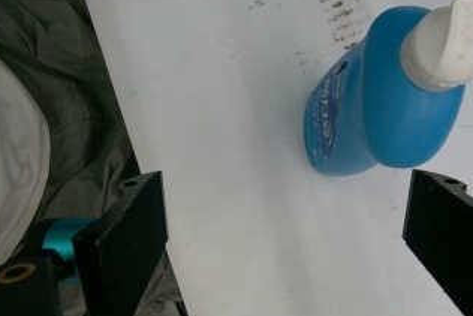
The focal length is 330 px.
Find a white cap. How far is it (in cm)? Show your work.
Pixel: (443, 47)
Edge pixels: (430, 12), (468, 80)
Size in the image = √((468 − 430)² + (80 − 12)²) = 78 px
Physical size ≈ 3.2 cm
Depth = focal length × physical size ÷ size in the image = 330 × 3.2 ÷ 78 = 13.5 cm
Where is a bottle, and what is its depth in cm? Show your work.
Pixel: (386, 96)
Edge pixels: (357, 46), (450, 131)
Size in the image = √((450 − 357)² + (131 − 46)²) = 126 px
Physical size ≈ 6.5 cm
Depth = focal length × physical size ÷ size in the image = 330 × 6.5 ÷ 126 = 17.0 cm
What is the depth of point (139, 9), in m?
0.323
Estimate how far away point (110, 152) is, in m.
0.346
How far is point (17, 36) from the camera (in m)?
0.334
